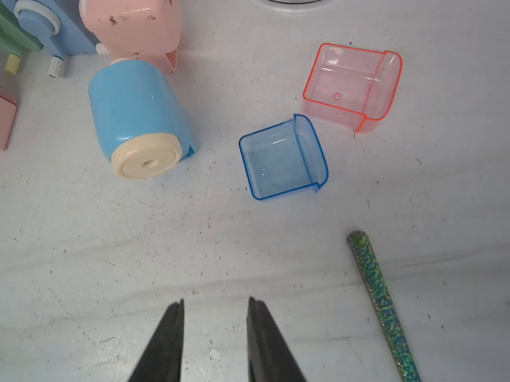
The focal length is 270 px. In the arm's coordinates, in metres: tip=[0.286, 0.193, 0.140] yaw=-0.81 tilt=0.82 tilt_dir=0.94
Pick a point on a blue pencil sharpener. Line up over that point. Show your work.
Blue pencil sharpener: at (146, 140)
Spot straight below the gripper: (246, 290)
Offset right in the picture ≈ -0.054 m
Offset up in the picture ≈ 0.086 m
Picture right, in the arm's axes = (cos(yaw), sin(yaw)) = (cos(-0.81), sin(-0.81)) = (0.689, -0.724)
Picture up, in the arm's axes = (-sin(yaw), cos(yaw)) = (0.724, 0.689)
Move = offset right * picture right + offset up * picture up = -0.054 * (0.689, -0.724) + 0.086 * (0.724, 0.689) = (0.025, 0.098) m
Goal = tip + move = (0.286, 0.193) + (0.025, 0.098) = (0.311, 0.291) m
Distance to move = sqrt(0.025^2 + 0.098^2) = 0.101 m
Lined up before the move (within 0.02 m)? 0.101 >= 0.02, so no
